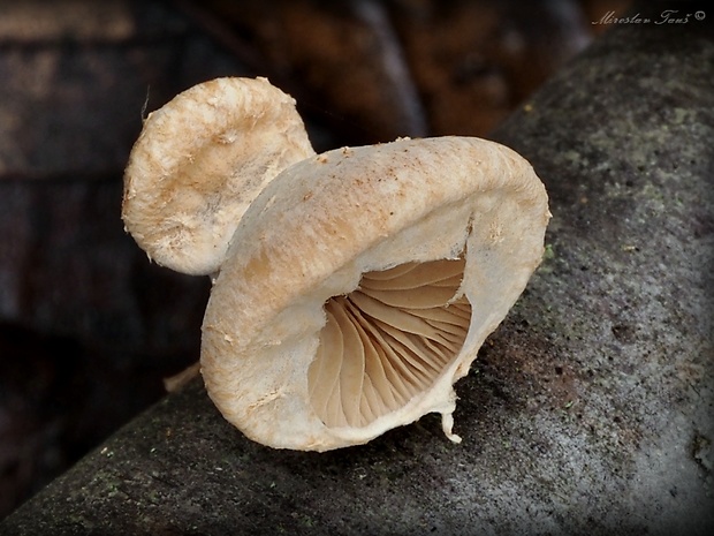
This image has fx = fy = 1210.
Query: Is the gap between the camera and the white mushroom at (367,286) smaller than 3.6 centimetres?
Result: No.
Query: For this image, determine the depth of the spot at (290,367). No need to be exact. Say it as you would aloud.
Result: Five centimetres.
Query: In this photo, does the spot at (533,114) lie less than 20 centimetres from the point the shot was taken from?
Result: Yes.
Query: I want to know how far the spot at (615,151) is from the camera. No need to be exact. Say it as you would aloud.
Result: Six centimetres.
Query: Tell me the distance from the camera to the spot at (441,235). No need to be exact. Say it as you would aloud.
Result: Five centimetres.
